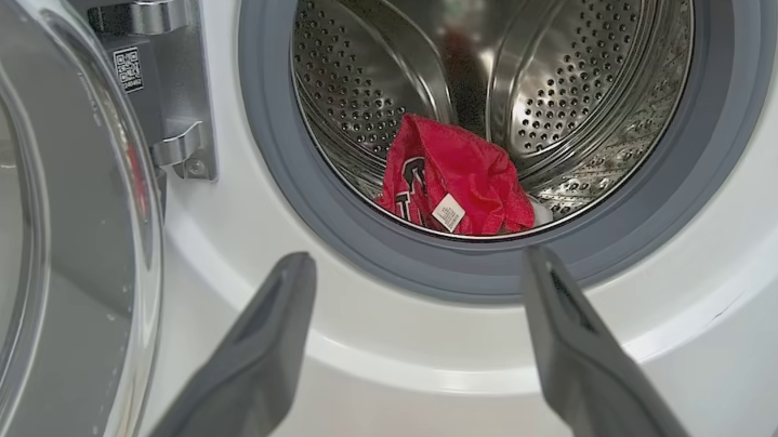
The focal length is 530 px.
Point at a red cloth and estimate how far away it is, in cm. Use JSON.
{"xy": [440, 160], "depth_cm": 48.0}
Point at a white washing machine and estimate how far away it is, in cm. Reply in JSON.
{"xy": [753, 52], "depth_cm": 31.7}
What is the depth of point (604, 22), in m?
0.63
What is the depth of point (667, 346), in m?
0.40
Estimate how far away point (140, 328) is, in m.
0.17
